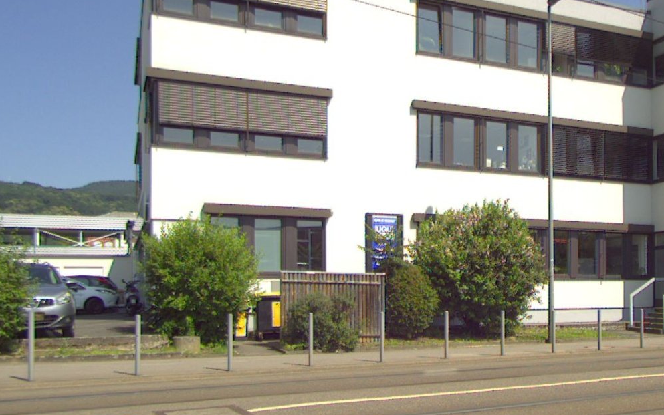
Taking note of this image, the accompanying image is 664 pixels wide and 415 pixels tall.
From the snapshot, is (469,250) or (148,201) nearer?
(469,250)

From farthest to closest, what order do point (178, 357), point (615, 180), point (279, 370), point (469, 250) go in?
point (615, 180)
point (469, 250)
point (178, 357)
point (279, 370)

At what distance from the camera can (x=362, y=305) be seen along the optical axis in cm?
1618

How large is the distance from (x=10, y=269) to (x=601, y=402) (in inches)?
407

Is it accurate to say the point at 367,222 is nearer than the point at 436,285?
No

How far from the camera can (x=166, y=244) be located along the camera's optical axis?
48.4 feet

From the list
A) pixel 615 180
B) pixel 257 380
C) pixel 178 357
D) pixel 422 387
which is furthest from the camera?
pixel 615 180

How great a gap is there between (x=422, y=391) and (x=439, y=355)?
472 cm

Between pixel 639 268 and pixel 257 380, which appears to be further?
pixel 639 268

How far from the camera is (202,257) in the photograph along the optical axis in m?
14.8

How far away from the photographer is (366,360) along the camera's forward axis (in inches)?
470

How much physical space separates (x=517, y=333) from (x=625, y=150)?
32.3 ft

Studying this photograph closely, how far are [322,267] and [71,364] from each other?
641 centimetres

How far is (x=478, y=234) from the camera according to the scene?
1732cm

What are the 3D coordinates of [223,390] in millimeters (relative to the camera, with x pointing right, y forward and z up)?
(-1390, 8503, -2273)

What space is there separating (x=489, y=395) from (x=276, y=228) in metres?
12.3

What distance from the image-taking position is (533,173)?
22.3m

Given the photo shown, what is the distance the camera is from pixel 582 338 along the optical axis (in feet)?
54.2

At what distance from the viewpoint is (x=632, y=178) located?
931 inches

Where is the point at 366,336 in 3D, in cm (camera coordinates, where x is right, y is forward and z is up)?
(84, 1604, -306)

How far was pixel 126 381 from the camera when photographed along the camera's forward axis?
9.55 meters

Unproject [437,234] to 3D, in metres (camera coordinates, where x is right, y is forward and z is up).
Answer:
(2.81, 17.26, -0.68)

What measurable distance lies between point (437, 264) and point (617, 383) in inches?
334
